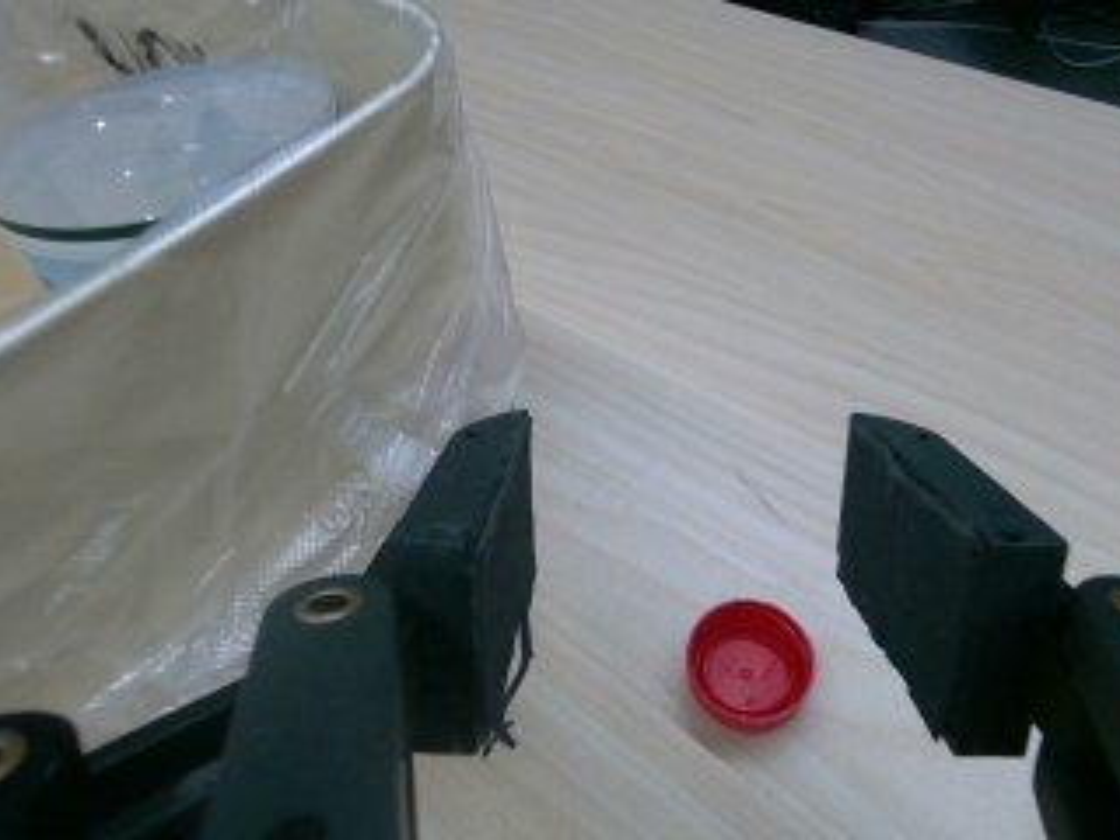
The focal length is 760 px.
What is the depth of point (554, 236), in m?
0.329
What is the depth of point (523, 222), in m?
0.336
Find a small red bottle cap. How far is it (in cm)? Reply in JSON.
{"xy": [750, 656], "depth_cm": 20.5}
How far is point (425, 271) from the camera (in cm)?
13.6
